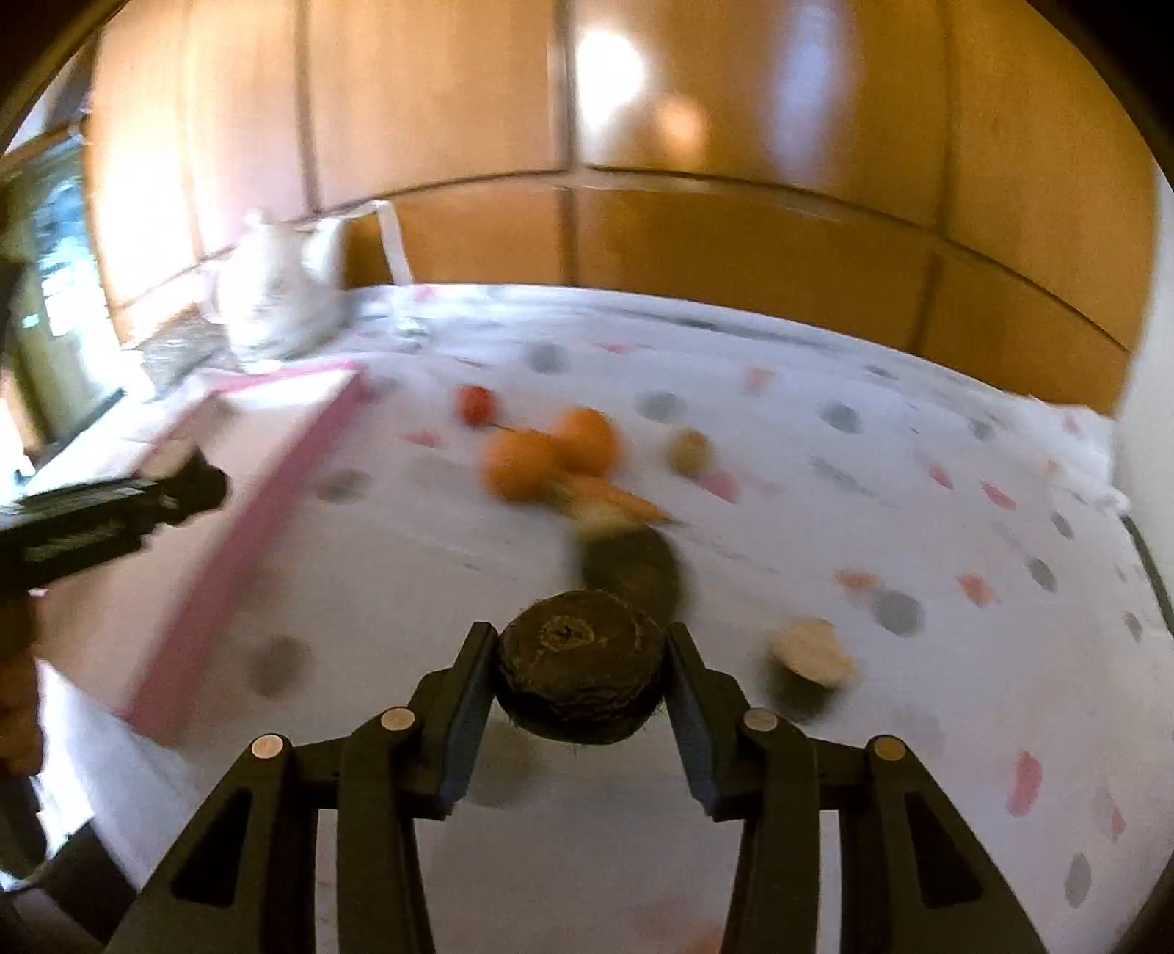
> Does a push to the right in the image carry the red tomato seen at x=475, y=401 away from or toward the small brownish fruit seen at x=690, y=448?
toward
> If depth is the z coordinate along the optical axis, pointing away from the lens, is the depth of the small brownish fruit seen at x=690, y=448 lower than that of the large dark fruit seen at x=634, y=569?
no
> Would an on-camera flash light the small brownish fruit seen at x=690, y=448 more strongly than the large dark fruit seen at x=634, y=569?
no
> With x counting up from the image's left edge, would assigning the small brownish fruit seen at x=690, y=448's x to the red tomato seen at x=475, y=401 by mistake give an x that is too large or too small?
too large
